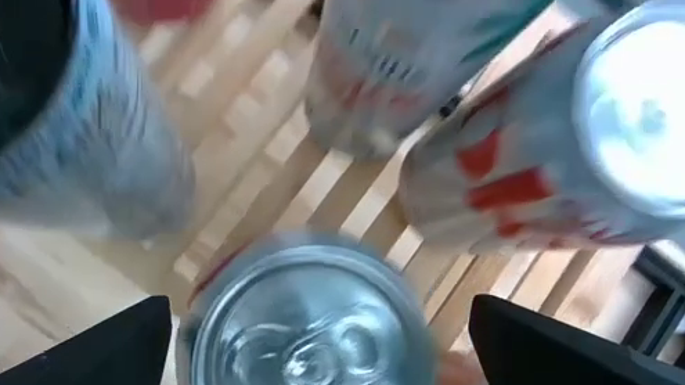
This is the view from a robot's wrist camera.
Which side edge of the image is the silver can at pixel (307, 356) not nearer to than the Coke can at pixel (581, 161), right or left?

right

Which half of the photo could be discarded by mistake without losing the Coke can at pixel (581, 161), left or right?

left

